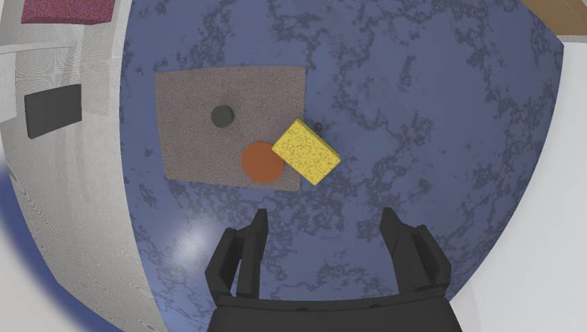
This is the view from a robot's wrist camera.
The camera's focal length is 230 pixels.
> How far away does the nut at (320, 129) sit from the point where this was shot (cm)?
Maybe 43.2 centimetres.
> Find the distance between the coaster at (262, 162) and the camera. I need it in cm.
The coaster at (262, 162) sits about 47.2 centimetres away.
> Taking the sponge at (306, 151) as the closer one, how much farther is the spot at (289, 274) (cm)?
Looks like 18.2 centimetres.
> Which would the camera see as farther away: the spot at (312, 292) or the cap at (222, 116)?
The spot at (312, 292), by depth.
